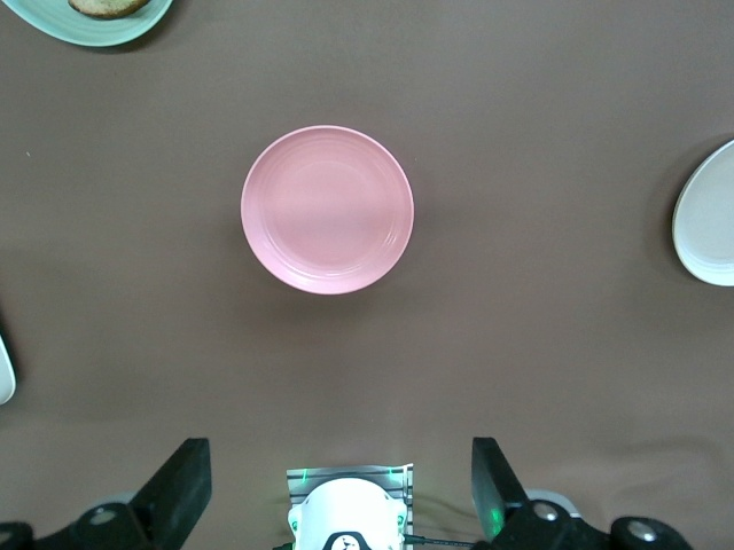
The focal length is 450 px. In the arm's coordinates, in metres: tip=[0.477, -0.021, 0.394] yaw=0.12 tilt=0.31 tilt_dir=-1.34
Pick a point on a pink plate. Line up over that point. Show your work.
Pink plate: at (327, 197)
Spot straight below the gripper: (348, 203)
Error right in the picture ~ -0.024 m
Error up in the picture ~ 0.008 m
Picture right, in the arm's axes = (cos(yaw), sin(yaw)) = (cos(0.12), sin(0.12)) = (0.993, 0.120)
Picture up, in the arm's axes = (-sin(yaw), cos(yaw)) = (-0.120, 0.993)
Move = error right * picture right + error up * picture up = -0.024 * (0.993, 0.120) + 0.008 * (-0.120, 0.993) = (-0.025, 0.005) m
New position = tip + move = (0.477, -0.021) + (-0.025, 0.005) = (0.452, -0.016) m
Distance to move = sqrt((-0.025)**2 + 0.005**2) = 0.025 m
Lined up before moving (within 0.02 m)? 0.025 >= 0.02, so no
